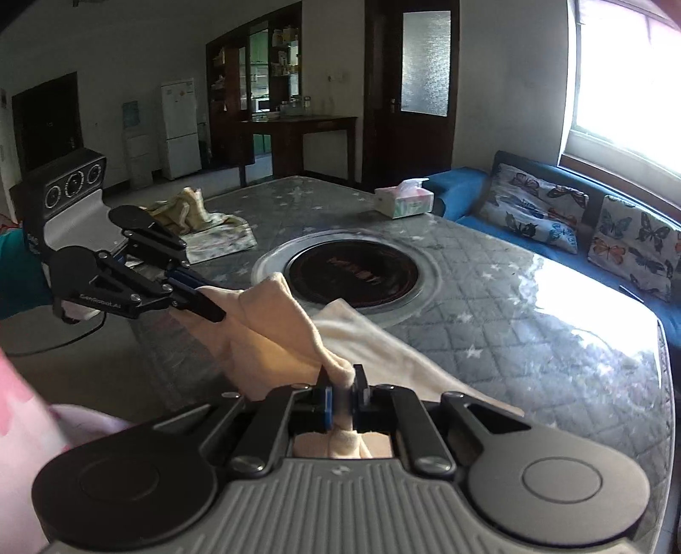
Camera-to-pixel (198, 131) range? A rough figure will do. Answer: 4.0 meters
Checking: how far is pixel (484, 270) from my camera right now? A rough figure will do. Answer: 0.6 meters
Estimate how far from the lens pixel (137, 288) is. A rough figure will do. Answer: 0.2 meters
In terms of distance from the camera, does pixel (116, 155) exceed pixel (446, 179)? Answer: Yes
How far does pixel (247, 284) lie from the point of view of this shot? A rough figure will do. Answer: 0.5 meters
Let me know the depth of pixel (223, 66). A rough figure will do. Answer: 3.5 meters
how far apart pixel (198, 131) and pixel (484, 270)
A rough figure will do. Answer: 4.9 meters
